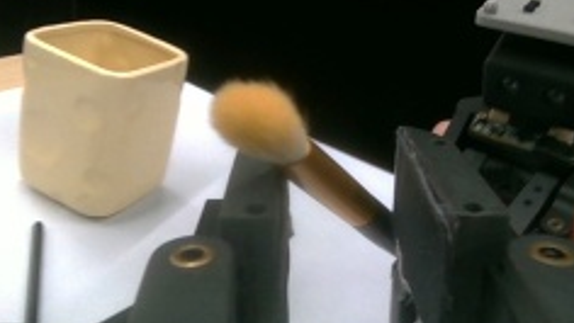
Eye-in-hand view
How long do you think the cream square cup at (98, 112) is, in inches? It's 5.4 inches long.
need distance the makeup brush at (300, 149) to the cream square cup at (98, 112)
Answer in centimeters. Around 25.3 centimeters, point to point.
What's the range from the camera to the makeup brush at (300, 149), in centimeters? Its depth is about 9.3 centimeters.
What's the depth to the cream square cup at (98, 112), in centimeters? Estimated at 31.6 centimeters.
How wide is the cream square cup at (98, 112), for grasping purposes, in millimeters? 97 millimeters wide.
